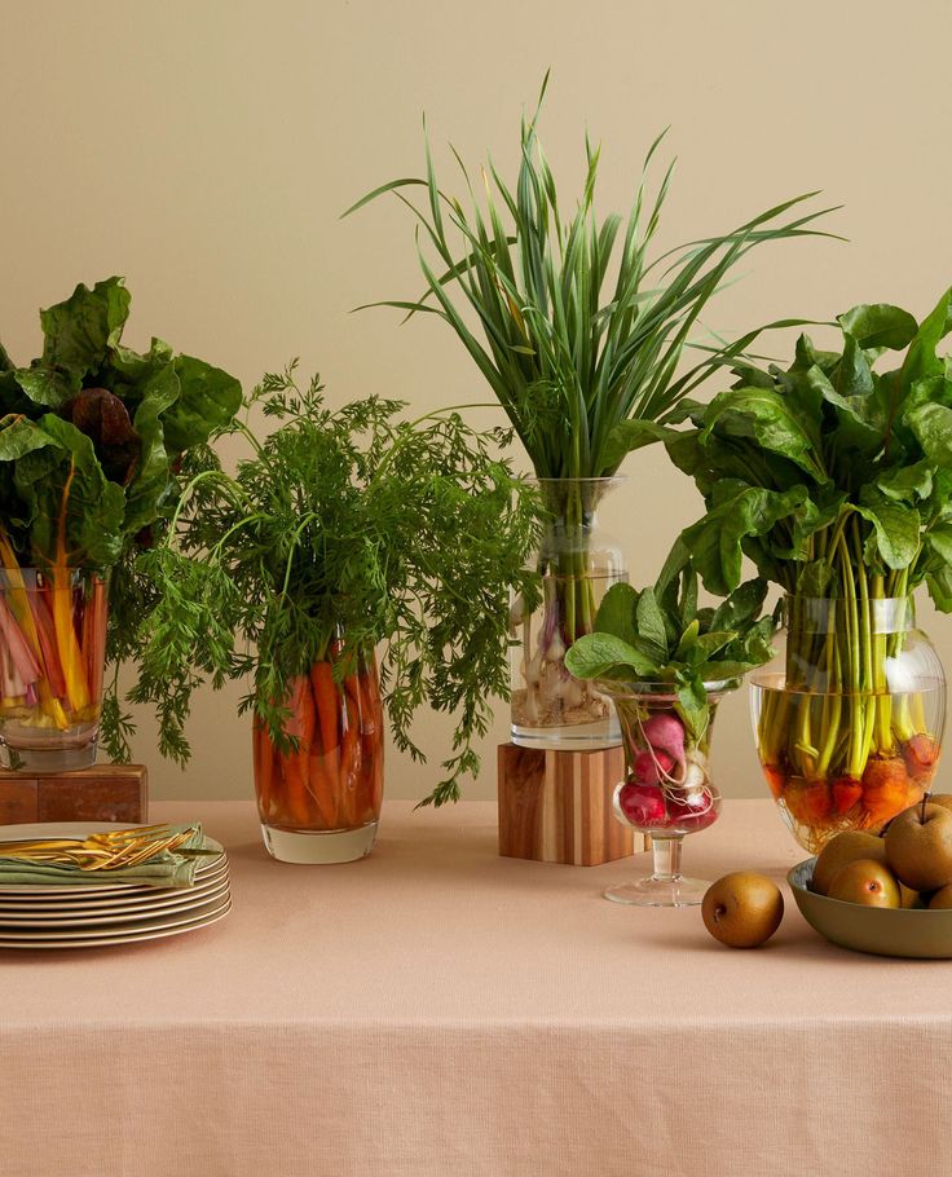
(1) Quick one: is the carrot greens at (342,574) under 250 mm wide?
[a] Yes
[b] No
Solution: b
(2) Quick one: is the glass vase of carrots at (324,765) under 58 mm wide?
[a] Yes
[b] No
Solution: b
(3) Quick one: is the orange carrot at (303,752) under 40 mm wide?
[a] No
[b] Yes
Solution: b
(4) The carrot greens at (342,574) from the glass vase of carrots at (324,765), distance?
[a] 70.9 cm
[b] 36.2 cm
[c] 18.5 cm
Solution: c
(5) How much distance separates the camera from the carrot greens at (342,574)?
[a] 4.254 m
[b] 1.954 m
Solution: b
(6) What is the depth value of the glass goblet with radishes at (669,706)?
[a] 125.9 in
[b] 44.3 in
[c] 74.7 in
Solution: c
